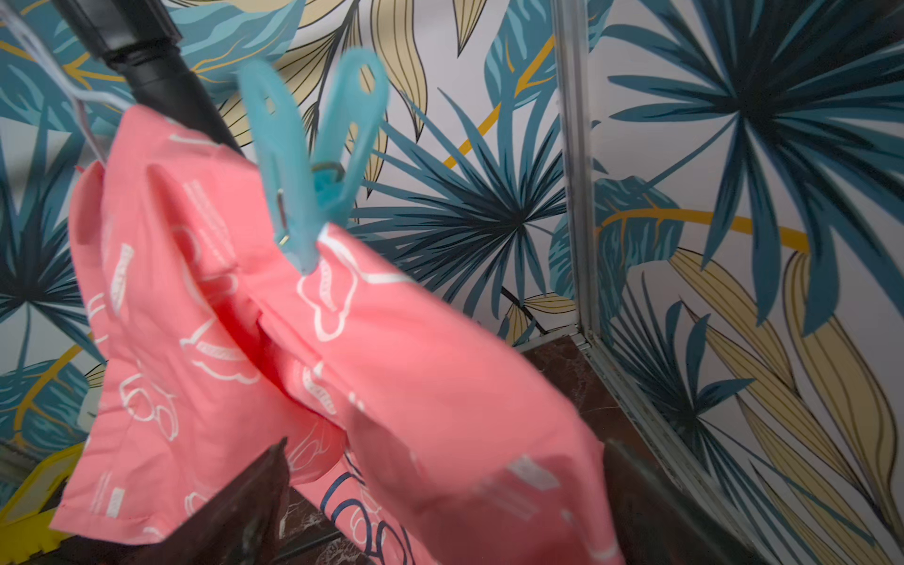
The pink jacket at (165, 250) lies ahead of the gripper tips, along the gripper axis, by 4.9 centimetres.
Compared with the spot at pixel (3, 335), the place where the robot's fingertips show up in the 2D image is lower.
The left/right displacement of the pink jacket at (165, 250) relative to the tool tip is 10.7 centimetres left.
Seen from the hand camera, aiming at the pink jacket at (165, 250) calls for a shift up.
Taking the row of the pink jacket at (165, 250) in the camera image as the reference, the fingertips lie below it.
